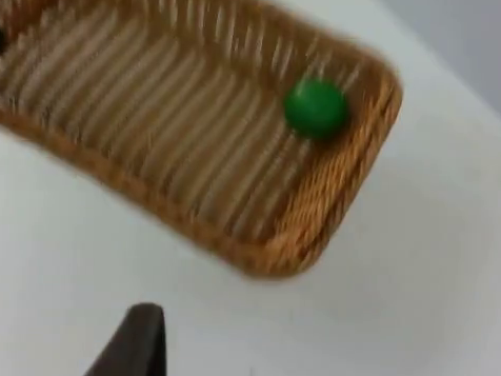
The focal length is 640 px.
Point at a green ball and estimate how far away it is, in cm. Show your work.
Pixel: (315, 104)
Edges: (284, 109), (347, 109)
Apparent size = 347 - 284 = 63 px
Actual size: about 4.7 cm
Distance = focal length * actual size / apparent size = 640 * 4.7 / 63 = 47.7 cm
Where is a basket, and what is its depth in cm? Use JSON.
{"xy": [142, 67], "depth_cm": 51.9}
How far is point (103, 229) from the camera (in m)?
0.583
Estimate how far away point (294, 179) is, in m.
0.481
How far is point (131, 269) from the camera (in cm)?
56.6
